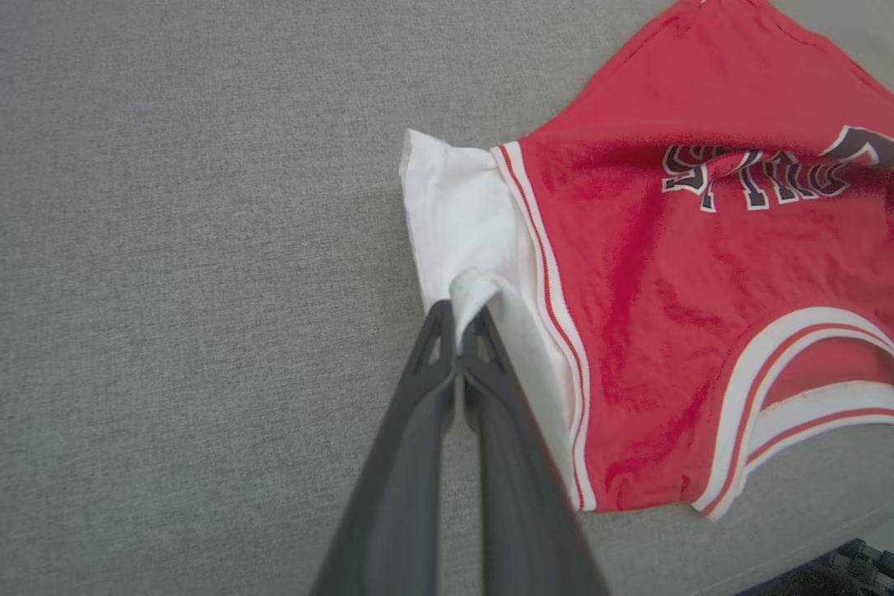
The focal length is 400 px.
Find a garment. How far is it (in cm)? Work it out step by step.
Pixel: (719, 234)
Endpoints: (616, 54), (804, 438)
Size in the image = √((804 - 616)² + (438 - 54)²) = 428 px
True size ≈ 23.4 cm
Depth = focal length × true size / size in the image = 400 × 23.4 / 428 = 21.9 cm
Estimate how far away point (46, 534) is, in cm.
14.0
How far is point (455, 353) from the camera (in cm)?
8.5
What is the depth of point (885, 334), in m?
0.206
